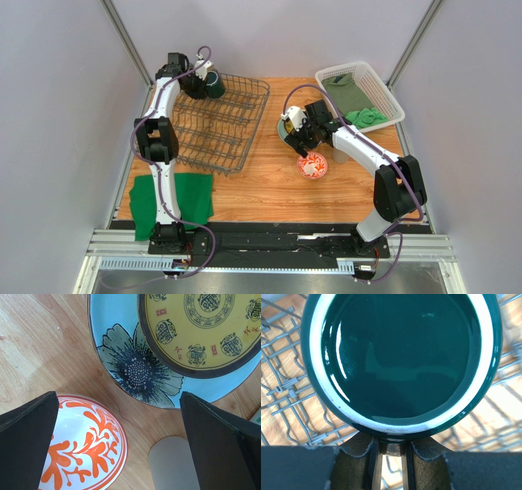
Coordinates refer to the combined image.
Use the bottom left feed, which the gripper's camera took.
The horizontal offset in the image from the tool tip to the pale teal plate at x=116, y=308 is 0.1 inches to the left.
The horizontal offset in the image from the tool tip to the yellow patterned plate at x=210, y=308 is 3.5 inches to the right.
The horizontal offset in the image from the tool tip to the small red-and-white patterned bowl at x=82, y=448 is 1.6 inches to the left.
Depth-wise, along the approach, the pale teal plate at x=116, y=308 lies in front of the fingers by 3.2 inches.
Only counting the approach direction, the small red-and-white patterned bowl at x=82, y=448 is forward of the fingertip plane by 0.2 inches.
